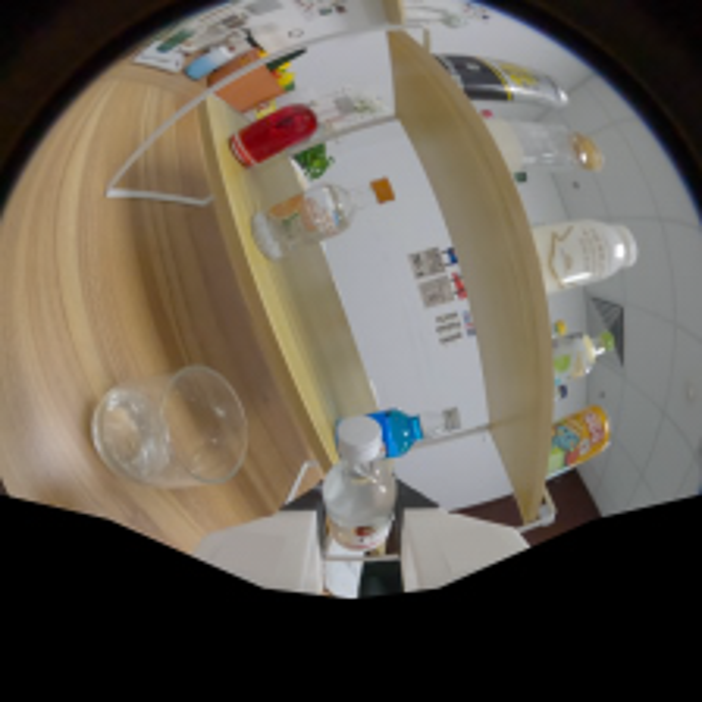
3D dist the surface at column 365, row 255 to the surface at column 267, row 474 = 6 ft
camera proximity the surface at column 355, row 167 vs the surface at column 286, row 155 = the surface at column 286, row 155
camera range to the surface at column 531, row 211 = 5 ft
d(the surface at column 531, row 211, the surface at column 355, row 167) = 5 ft
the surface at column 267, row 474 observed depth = 1 ft
